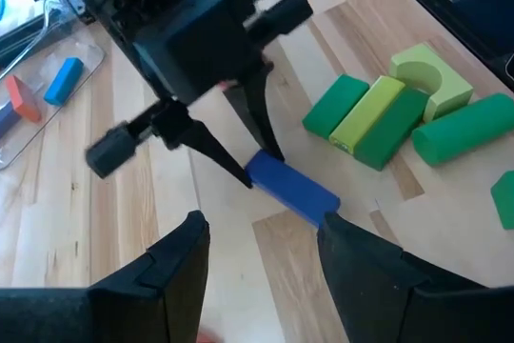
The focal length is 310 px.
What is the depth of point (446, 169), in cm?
23.2
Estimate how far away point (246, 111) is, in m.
0.23
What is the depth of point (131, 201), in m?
0.32
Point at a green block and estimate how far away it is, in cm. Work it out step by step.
Position in the image: (333, 106)
Endpoints: (312, 132), (356, 79)
Apparent span = sqrt((356 - 312)**2 + (132 - 79)**2) = 69 px
Physical span ~ 6.4 cm
Distance = focal length * physical span / apparent span = 310 * 6.4 / 69 = 28.8 cm
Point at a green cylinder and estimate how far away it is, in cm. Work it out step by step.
Position in the image: (473, 125)
Endpoints: (458, 110), (475, 146)
Apparent span = sqrt((475 - 458)**2 + (146 - 110)**2) = 40 px
Physical span ~ 2.8 cm
Distance = focal length * physical span / apparent span = 310 * 2.8 / 40 = 21.7 cm
